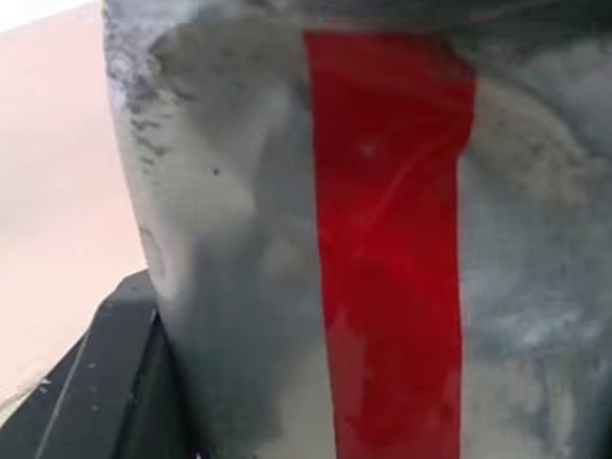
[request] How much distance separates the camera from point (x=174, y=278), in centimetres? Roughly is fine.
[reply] Around 7 cm
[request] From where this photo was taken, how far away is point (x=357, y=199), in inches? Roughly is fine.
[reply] Around 2 in
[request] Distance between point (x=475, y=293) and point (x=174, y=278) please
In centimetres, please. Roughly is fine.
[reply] Around 3 cm
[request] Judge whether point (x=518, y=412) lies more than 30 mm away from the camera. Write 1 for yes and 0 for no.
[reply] 1
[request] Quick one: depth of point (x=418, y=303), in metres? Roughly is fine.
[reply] Around 0.06 m
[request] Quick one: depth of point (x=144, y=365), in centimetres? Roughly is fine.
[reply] Around 7 cm
